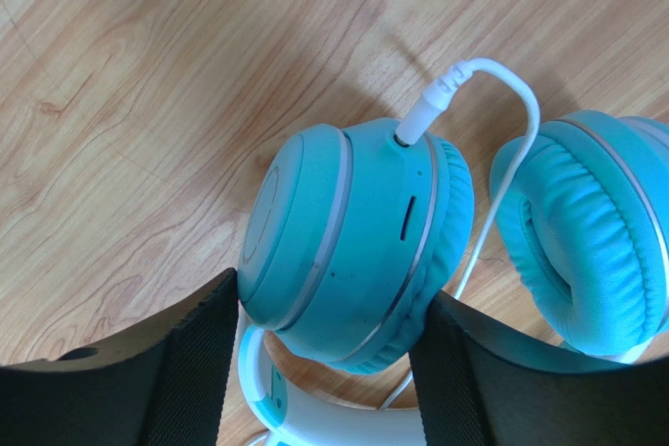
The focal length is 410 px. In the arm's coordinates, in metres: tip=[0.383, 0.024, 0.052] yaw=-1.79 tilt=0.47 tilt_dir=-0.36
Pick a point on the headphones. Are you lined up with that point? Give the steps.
Headphones: pixel (612, 189)
Going straight down, the gripper lands at: (322, 273)
Offset right in the image ≈ 0.082 m
Offset up in the image ≈ 0.038 m
Image right, in the arm's axes = (cos(yaw), sin(yaw)) = (cos(-1.79), sin(-1.79)) = (-0.217, -0.976)
Image up, in the arm's axes = (-sin(yaw), cos(yaw)) = (0.976, -0.217)
Move = offset right · image right + offset up · image up = 0.082 · (-0.217, -0.976) + 0.038 · (0.976, -0.217) = (0.019, -0.088) m
Target = tip + move = (0.383, 0.024) + (0.019, -0.088) = (0.402, -0.064) m
Distance to move = √(0.019² + (-0.088)²) = 0.090 m
Lined up (within 0.02 m)? 0.090 ≥ 0.02, so no
